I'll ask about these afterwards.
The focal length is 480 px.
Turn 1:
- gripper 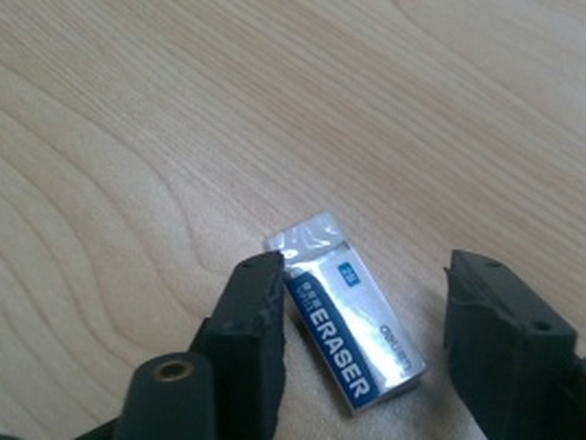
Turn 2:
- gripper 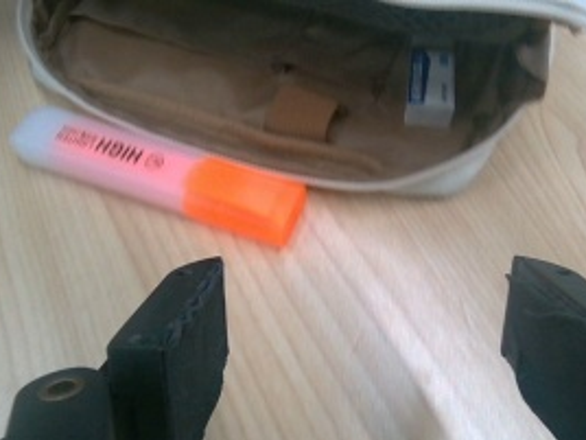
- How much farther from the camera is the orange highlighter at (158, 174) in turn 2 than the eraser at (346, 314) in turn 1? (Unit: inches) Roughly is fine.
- 3 inches
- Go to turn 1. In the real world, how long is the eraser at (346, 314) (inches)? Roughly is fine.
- 2 inches
